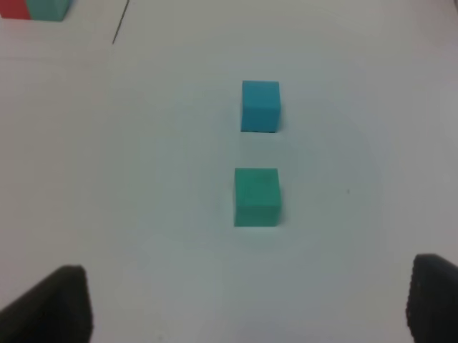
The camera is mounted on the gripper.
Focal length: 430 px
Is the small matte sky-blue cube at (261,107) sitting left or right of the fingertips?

right

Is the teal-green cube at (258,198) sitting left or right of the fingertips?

right

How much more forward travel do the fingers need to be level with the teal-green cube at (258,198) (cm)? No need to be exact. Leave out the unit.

23

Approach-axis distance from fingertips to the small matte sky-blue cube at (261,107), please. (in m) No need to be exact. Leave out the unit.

0.33

